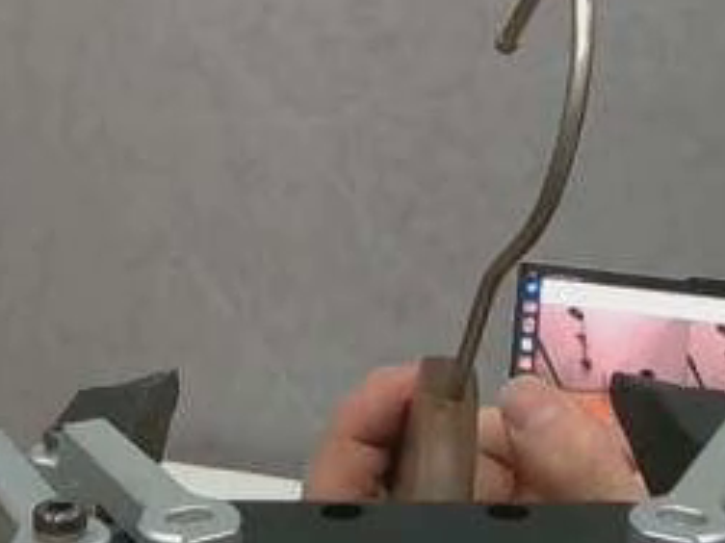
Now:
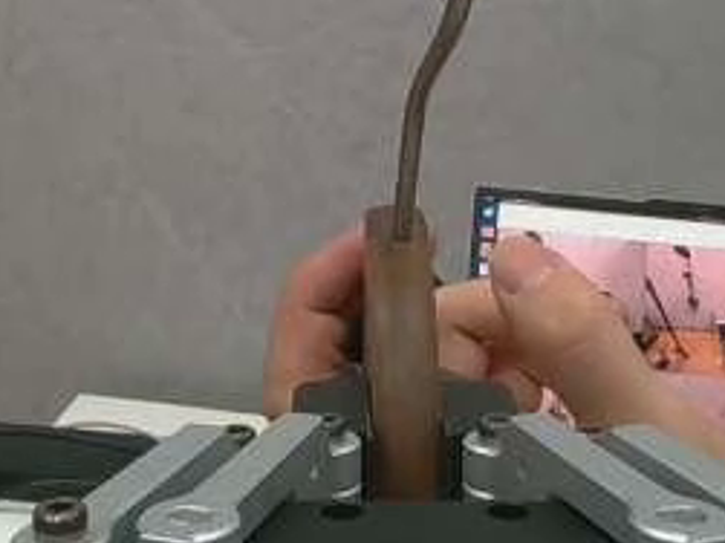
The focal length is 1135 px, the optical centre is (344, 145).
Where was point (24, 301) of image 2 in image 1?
[72, 362]
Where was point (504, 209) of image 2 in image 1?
[547, 284]
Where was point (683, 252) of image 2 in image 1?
out of view
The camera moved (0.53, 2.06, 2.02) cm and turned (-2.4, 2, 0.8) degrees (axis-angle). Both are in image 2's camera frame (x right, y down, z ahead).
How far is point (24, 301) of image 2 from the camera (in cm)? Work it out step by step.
In image 1: (72, 362)
Lens distortion: small
Corrected for the turn = (72, 362) rotated by (2.4, -2, -0.8) degrees = (35, 319)
Parallax in y = 319 − 301 = 18 px
Pixels from centre = 319 − 145 = 174 px
Depth = (focal length × move down − pixels from centre × move ahead) / parallax = (1135 × 2.06 − 174 × 2.02) / 18 = (2338.1 − 351.48) / 18 = 1986.62 / 18 = 110.4 cm
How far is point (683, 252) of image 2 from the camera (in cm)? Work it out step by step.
In image 1: out of view, so can't triangulate
Depth by eye ≈ 86.4 cm
